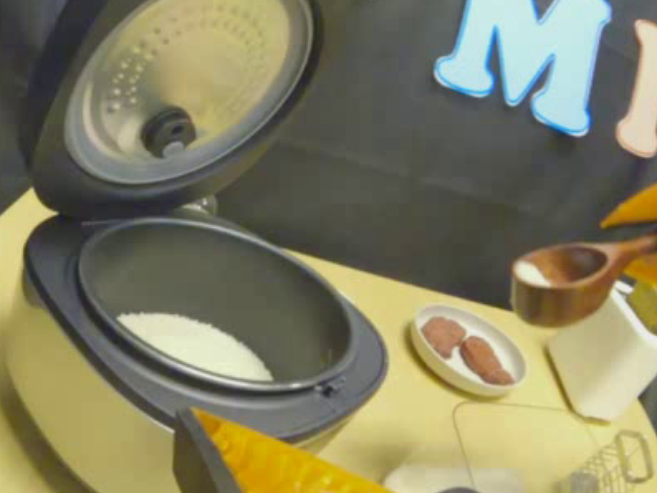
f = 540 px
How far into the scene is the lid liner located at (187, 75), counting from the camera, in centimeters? 36.5 centimeters
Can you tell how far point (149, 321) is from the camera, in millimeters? 464 millimeters
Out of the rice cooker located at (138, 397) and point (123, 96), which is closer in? The rice cooker located at (138, 397)
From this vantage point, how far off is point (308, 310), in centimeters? 45.5 centimeters
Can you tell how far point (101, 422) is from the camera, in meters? 0.275 meters
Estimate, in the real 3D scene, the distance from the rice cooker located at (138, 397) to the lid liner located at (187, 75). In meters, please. 0.260 meters
